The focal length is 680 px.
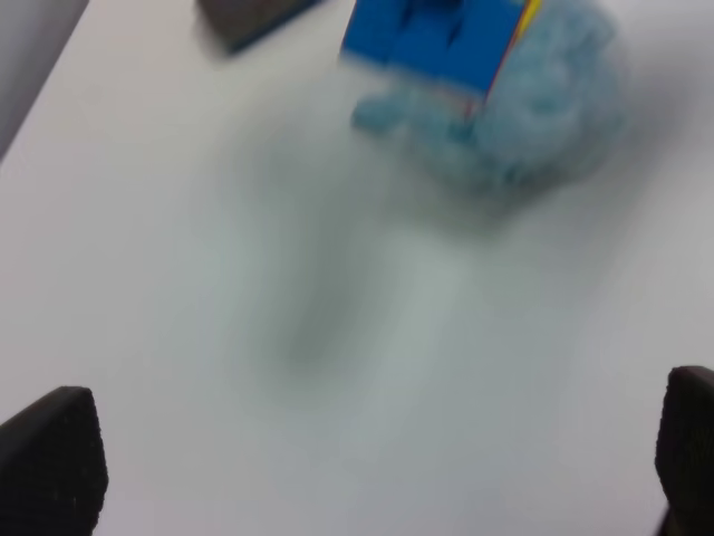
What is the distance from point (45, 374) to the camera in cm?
51.0

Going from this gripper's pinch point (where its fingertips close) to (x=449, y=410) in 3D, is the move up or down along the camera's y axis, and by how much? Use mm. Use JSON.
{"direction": "down", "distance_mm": 63}

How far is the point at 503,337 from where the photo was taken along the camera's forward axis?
1.446 ft

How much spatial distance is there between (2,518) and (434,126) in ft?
1.390

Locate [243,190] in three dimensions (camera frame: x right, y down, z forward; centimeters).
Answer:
(-8.7, -5.9, 50.9)

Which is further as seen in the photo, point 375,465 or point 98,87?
point 98,87

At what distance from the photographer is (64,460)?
0.106m

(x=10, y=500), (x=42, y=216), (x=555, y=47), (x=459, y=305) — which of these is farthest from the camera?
(x=42, y=216)

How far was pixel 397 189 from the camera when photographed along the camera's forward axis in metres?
0.481

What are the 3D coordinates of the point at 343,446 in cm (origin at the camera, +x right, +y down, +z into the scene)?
(-1.1, 11.6, 44.8)

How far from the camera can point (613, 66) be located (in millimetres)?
410

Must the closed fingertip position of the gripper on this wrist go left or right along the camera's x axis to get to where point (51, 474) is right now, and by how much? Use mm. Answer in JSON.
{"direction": "left", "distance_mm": 50}

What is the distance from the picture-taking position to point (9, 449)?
9.4 cm

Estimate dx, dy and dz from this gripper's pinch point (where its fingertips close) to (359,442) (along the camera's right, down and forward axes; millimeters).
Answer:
(-4, 86, 327)

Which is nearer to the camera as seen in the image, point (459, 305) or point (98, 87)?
point (459, 305)

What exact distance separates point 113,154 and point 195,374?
0.633ft

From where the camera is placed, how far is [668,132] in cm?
44.4

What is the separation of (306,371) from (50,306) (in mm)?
211

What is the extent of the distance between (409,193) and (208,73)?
0.195m

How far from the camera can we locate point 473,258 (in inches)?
18.00

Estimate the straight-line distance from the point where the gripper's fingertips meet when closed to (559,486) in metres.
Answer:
0.329

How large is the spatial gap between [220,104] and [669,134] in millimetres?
323

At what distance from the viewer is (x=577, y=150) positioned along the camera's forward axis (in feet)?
1.458

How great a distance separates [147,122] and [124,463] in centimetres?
26.0

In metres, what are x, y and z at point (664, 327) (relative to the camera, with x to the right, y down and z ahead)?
(0.185, 0.035, 0.417)

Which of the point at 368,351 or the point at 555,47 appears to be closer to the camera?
the point at 555,47

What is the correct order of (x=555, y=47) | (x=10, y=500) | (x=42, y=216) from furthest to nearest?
1. (x=42, y=216)
2. (x=555, y=47)
3. (x=10, y=500)
